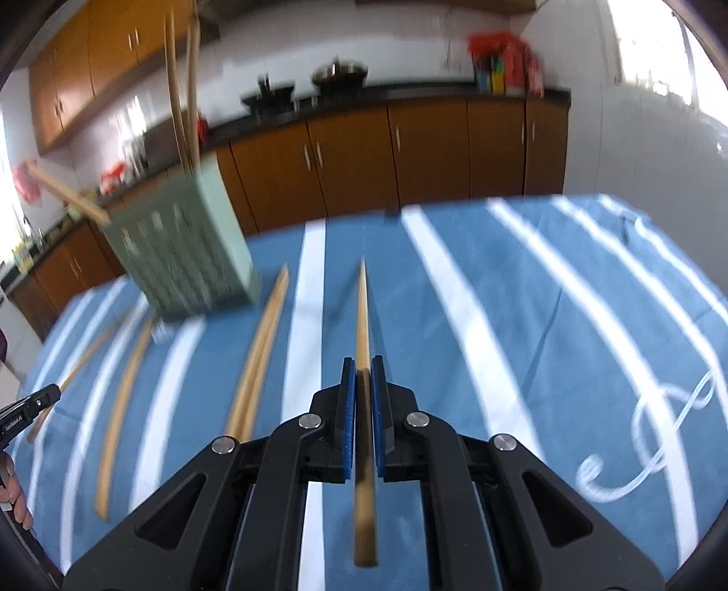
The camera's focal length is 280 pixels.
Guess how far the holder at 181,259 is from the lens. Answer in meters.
The depth is 0.217 meters.
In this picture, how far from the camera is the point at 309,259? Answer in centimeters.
Somewhere near 30.8 centimeters.
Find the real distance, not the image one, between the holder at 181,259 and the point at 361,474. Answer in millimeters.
Straight line: 232 millimeters.
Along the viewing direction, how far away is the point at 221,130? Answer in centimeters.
The camera is 138.7 centimeters from the point at 221,130.
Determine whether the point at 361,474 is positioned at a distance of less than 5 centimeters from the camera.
no
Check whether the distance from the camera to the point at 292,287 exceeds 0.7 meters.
no
